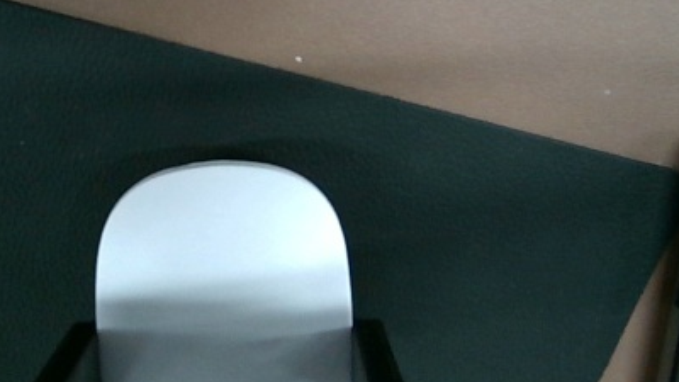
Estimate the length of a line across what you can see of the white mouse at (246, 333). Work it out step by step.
Actual size ≈ 5.9 cm
Edge pixels: (99, 346), (352, 324)
Apparent size = √((352 − 99)² + (346 − 324)²) = 254 px
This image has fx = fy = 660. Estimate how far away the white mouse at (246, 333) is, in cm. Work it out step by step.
Distance from the camera = focal length × actual size / apparent size = 660 × 5.9 / 254 = 15.3 cm
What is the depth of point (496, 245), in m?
0.18
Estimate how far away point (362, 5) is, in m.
0.16
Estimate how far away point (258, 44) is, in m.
0.16
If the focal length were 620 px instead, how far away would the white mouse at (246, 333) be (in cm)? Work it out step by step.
Distance from the camera = focal length × actual size / apparent size = 620 × 5.9 / 254 = 14.4 cm
